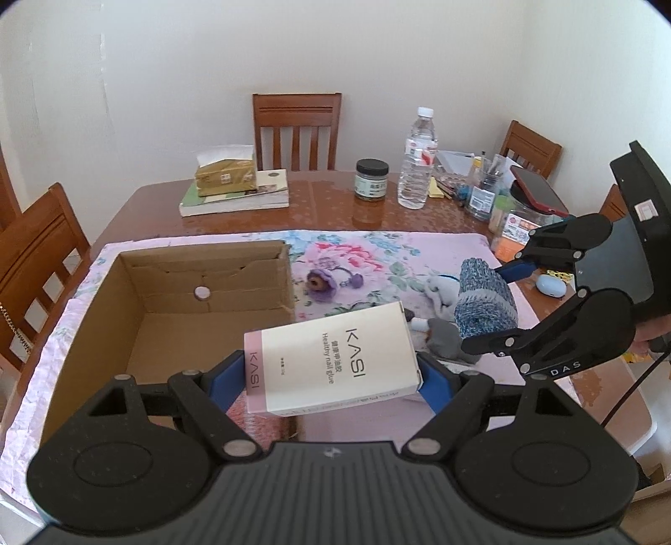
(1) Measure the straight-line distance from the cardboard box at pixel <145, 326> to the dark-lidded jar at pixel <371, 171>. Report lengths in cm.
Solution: 51.2
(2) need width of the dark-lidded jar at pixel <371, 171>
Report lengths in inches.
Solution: 2.7
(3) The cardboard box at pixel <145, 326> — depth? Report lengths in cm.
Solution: 36.8
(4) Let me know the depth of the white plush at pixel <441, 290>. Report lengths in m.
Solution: 0.395
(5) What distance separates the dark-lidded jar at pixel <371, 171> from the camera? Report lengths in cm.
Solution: 62.0
